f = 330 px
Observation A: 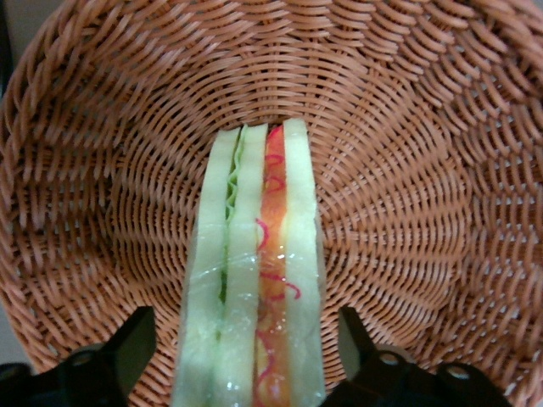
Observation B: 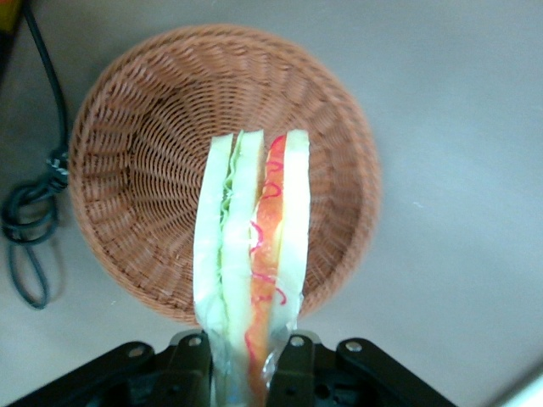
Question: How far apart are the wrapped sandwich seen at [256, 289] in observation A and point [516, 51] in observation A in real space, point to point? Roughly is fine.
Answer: About 14 cm

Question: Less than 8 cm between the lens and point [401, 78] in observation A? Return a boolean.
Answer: False

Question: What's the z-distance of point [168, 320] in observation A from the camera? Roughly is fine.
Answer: About 21 cm

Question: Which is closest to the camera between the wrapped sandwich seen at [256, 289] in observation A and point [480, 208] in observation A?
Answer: The wrapped sandwich seen at [256, 289] in observation A

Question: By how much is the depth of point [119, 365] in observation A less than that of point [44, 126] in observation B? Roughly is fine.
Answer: 24 cm

